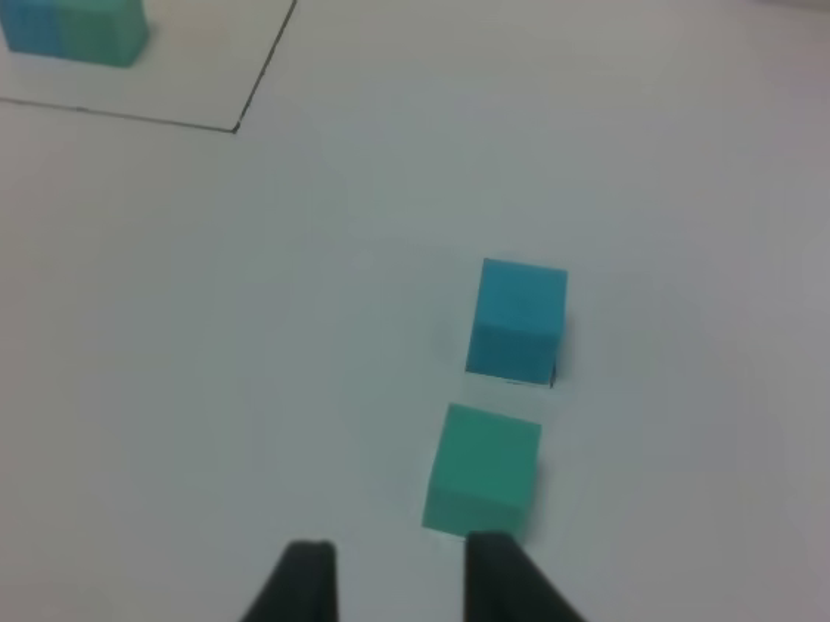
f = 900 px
depth to the teal cube at (482, 485) - 34.4 cm
the teal cube at (482, 485) lateral offset relative to the gripper - right 4.9 cm
L/R of the blue block at (518, 327) w.r.t. gripper - right
fingertip approach offset of the blue block at (518, 327) - 26.1 cm
